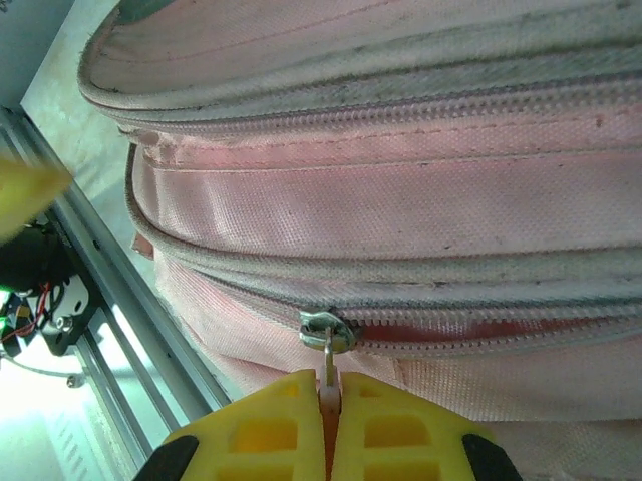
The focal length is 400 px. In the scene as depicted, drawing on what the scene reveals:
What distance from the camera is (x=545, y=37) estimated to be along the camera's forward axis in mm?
66

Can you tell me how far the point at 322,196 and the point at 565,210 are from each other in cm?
4.7

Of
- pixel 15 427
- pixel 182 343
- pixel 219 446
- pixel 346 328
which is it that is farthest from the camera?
pixel 15 427

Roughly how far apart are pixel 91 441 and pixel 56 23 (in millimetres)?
538

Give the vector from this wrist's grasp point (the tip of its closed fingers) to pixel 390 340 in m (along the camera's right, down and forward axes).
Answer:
(0.014, -0.015, -0.008)

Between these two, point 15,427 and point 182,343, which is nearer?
point 182,343

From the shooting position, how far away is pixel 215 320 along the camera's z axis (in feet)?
0.384

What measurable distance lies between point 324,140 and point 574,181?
48mm

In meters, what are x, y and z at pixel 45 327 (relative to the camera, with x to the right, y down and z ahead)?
(-0.249, 0.074, 0.352)

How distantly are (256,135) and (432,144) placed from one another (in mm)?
41

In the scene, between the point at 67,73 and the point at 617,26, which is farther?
the point at 67,73

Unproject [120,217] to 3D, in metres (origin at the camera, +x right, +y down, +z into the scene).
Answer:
(-0.173, -0.023, 0.339)

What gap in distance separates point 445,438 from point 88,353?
1.121 ft

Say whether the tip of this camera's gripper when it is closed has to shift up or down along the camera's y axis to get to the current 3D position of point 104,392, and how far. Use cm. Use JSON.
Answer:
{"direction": "down", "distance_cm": 7.9}

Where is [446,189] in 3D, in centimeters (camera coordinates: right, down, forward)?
(2.4, -1.1, 7.6)

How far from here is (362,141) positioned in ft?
0.267

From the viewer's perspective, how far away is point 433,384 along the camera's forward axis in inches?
3.66

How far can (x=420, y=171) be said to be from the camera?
78mm

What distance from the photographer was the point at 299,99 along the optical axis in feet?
0.277

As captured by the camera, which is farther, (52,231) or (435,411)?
(52,231)

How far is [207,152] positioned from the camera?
4.19 inches

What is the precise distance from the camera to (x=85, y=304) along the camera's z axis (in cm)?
32.7

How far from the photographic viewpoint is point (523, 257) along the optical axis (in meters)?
0.071

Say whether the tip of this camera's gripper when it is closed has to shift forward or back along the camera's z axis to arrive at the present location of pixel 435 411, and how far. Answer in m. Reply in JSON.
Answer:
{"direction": "back", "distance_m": 0.022}

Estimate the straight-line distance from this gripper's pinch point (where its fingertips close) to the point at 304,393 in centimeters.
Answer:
1.6

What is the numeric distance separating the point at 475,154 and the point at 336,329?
0.045 m

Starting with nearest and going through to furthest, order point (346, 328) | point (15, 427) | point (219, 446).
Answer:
point (219, 446)
point (346, 328)
point (15, 427)
